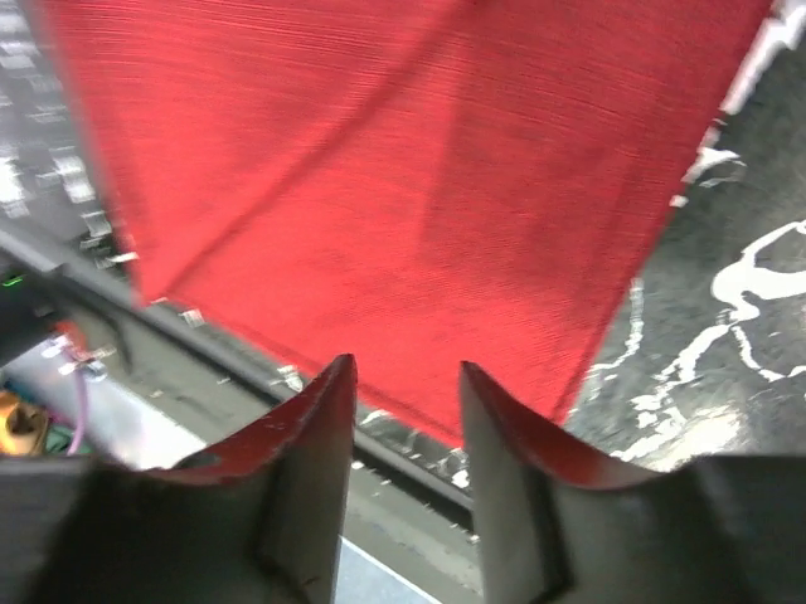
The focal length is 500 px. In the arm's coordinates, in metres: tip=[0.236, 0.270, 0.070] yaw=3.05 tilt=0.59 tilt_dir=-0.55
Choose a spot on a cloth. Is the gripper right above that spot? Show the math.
Cloth: pixel (418, 185)
Spot straight below the gripper: (471, 291)
Error right in the image ≈ -0.022 m
Error up in the image ≈ 0.038 m
Image right, in the arm's axes = (cos(yaw), sin(yaw)) = (cos(3.05), sin(3.05)) = (-0.996, 0.091)
Image up, in the arm's axes = (-sin(yaw), cos(yaw)) = (-0.091, -0.996)
Move = error right · image right + error up · image up = -0.022 · (-0.996, 0.091) + 0.038 · (-0.091, -0.996) = (0.018, -0.040) m
New position = tip + move = (0.236, 0.270) + (0.018, -0.040) = (0.254, 0.230) m
Distance to move = √(0.018² + (-0.040)²) = 0.044 m
Lined up (within 0.02 m)? 0.044 ≥ 0.02, so no
